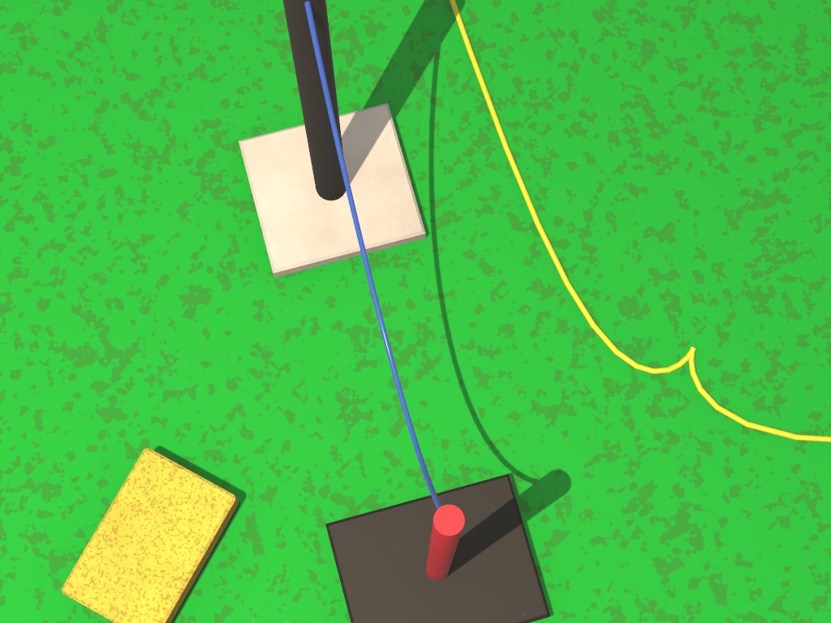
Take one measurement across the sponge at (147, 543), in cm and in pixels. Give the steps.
Physical span ≈ 7.3 cm
Edges: (103, 518), (199, 573)
Span in the image = √((199 − 103)² + (573 − 518)²) = 111 px
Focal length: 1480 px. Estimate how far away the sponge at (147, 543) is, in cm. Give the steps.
Distance = focal length × physical span / span in the image = 1480 × 7.3 / 111 = 97.3 cm
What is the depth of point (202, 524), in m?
0.969
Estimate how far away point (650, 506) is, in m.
1.004
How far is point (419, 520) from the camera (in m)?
0.986
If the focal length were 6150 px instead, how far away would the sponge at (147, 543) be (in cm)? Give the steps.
Distance = focal length × physical span / span in the image = 6150 × 7.3 / 111 = 404.5 cm
